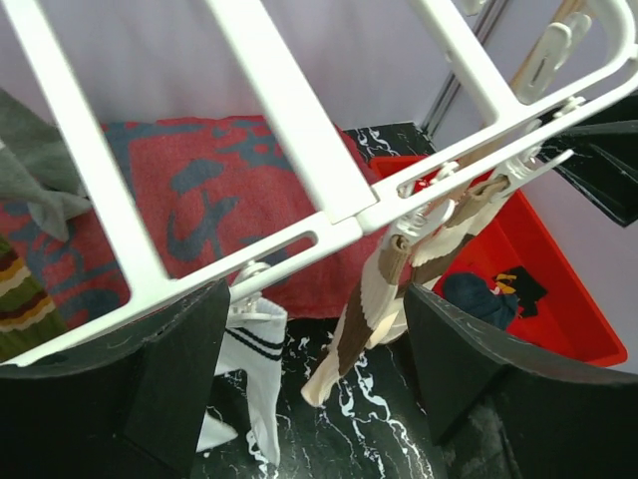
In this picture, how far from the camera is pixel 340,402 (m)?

Approximately 0.533 metres

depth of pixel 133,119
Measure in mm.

Approximately 620 millimetres

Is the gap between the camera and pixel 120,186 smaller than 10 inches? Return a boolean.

True

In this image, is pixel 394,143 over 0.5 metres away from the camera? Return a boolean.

True

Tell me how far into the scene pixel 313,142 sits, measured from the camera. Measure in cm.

Approximately 17.0 centimetres

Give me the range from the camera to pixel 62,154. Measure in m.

Approximately 0.388 metres

